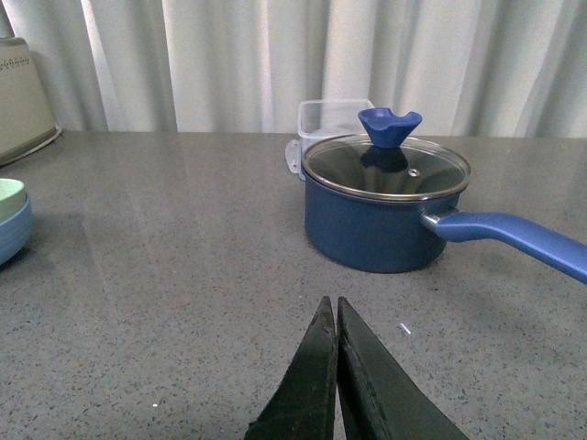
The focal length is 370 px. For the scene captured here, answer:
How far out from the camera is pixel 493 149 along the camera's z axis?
0.675m

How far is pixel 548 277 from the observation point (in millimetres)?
360

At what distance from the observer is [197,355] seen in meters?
0.280

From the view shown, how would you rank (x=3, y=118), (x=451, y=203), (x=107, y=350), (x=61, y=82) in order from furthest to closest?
(x=61, y=82) > (x=3, y=118) > (x=451, y=203) > (x=107, y=350)

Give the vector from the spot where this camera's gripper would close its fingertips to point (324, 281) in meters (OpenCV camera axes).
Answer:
(0.021, 0.033, 0.254)

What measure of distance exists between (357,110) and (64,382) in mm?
640

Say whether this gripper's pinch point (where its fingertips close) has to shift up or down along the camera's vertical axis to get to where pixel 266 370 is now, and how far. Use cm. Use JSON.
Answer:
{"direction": "down", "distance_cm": 8.6}

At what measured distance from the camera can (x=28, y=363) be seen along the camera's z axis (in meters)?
0.275

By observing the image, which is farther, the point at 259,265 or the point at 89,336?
the point at 259,265

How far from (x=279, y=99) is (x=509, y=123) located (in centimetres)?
47.2

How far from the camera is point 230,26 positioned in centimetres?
68.5

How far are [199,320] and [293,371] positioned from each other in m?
0.260

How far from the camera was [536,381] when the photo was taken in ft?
0.854

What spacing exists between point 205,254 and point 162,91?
52.1cm

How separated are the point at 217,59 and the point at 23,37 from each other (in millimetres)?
363

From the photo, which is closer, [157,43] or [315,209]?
[315,209]

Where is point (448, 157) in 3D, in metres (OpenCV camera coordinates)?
(0.163, -0.071, 0.384)

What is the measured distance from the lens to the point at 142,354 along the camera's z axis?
281mm

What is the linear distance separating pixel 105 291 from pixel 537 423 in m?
0.360

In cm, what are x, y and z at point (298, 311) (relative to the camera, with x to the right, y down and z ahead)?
(0.4, 7.6, 32.2)

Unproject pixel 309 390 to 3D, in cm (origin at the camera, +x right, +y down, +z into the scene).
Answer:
(0.3, 3.0, 6.6)

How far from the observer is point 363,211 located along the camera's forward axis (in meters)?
0.329

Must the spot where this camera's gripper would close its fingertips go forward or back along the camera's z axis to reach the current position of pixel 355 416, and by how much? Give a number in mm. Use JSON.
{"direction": "back", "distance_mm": 26}

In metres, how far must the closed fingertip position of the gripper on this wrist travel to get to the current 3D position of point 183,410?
0.192

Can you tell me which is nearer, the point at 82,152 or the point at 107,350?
the point at 107,350

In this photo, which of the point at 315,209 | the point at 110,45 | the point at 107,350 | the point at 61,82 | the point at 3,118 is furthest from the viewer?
the point at 61,82

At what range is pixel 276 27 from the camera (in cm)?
66.2
